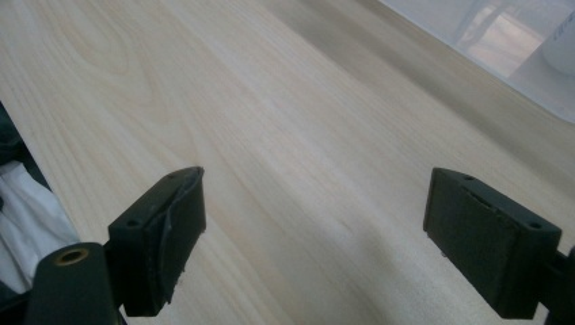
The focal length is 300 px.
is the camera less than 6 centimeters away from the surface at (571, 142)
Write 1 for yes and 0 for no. 0
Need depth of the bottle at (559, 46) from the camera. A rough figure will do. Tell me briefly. I'd say 17 centimeters.
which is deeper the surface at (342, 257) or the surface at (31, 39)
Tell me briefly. That's the surface at (31, 39).
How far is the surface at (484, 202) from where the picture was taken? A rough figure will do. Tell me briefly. It's roughly 7 centimeters from the lens.
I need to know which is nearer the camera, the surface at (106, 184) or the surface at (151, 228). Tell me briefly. The surface at (151, 228) sits closer.
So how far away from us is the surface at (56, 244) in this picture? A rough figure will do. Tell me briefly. Roughly 20 centimeters.
